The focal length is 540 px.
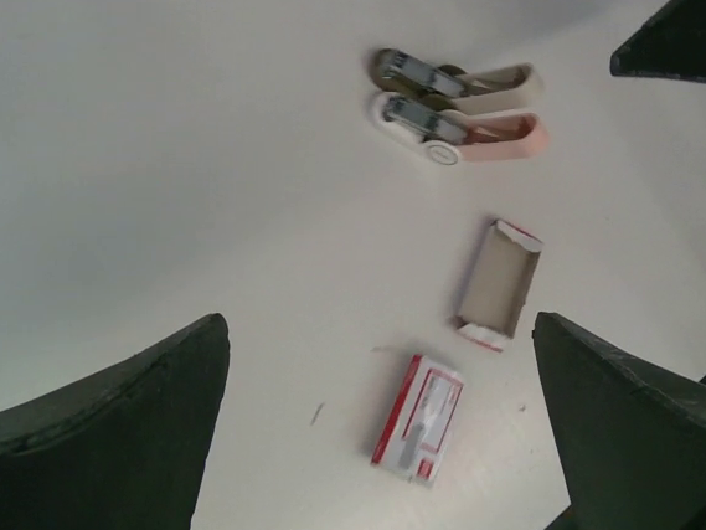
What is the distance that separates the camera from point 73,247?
293mm

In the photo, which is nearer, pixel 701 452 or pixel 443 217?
pixel 701 452

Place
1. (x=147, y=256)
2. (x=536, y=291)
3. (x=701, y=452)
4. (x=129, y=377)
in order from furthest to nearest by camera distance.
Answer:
(x=536, y=291) → (x=147, y=256) → (x=129, y=377) → (x=701, y=452)

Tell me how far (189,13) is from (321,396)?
0.244 metres

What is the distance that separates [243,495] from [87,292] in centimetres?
13.7

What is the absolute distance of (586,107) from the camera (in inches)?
15.58

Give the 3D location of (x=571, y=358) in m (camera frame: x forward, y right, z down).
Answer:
(0.118, 0.050, 0.021)

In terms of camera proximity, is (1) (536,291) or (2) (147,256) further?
(1) (536,291)

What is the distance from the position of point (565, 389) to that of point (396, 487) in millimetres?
216

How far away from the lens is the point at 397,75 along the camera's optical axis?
0.343 m

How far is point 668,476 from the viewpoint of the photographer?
0.077m

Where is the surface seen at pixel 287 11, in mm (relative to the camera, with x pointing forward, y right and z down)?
(348, -42, -163)

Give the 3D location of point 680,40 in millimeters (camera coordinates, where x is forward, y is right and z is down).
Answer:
(251, 162, -111)

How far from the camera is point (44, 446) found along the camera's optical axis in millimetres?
72

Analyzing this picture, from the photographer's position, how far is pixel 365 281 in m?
0.329

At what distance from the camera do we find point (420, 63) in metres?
0.345

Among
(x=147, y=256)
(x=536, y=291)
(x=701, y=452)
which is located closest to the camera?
(x=701, y=452)

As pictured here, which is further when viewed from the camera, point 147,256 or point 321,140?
point 321,140

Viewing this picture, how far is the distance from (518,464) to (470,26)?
30.4 centimetres

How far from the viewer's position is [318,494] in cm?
30.1

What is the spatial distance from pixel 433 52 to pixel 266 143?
0.453 ft

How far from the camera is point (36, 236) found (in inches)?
11.42

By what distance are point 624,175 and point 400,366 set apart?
0.231 m
